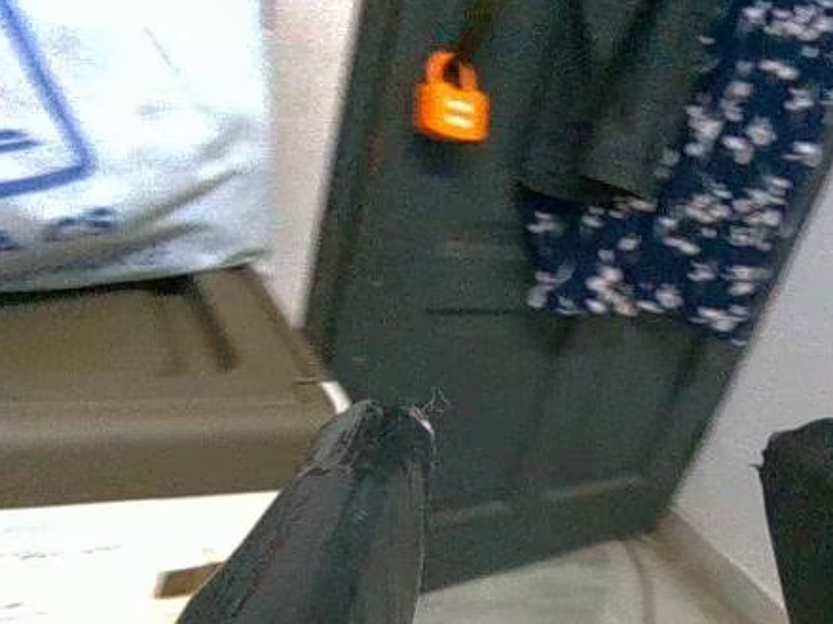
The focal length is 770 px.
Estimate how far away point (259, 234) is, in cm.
37.7
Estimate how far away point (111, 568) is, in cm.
25.3
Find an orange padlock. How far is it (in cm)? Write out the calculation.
Position in the image: (454, 101)
Endpoints: (414, 97), (486, 97)
Size in the image = 486 − 414 = 72 px
Physical size ≈ 7.0 cm
Distance = focal length × physical size / size in the image = 770 × 7.0 / 72 = 74.9 cm
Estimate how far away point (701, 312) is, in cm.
108.8
